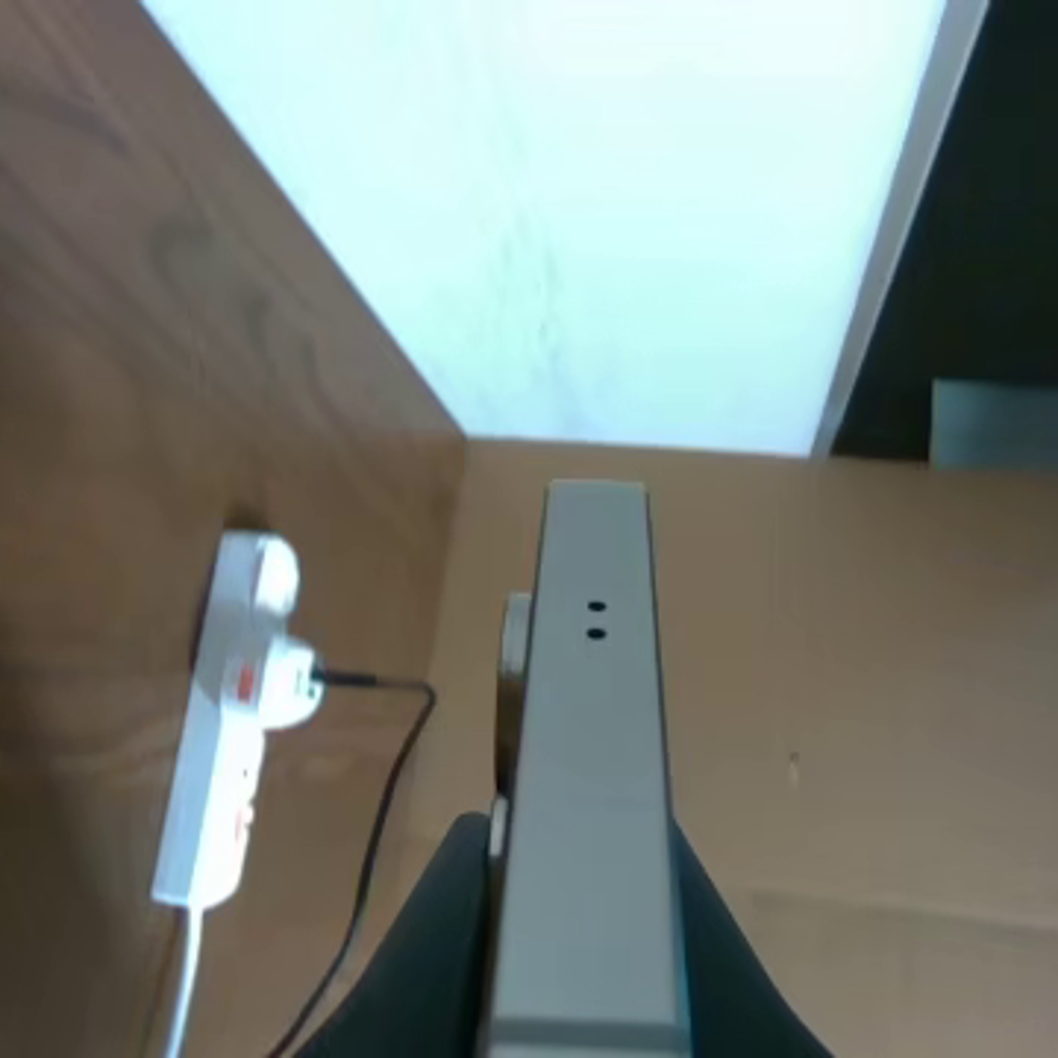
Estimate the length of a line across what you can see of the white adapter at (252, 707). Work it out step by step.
Real size ~ 20.9 cm
Edge pixels: (216, 904), (283, 540)
Size in pixels = sqrt((283 - 216)**2 + (904 - 540)**2) = 370 px
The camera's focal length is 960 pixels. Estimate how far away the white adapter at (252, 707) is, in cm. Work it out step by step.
Distance from the camera = focal length * real size / size in pixels = 960 * 20.9 / 370 = 54.2 cm
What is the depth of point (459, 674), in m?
0.956
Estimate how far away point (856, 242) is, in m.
0.573
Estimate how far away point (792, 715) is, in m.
0.870
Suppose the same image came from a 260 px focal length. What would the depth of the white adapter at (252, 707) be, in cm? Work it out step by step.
Distance from the camera = focal length * real size / size in pixels = 260 * 20.9 / 370 = 14.7 cm
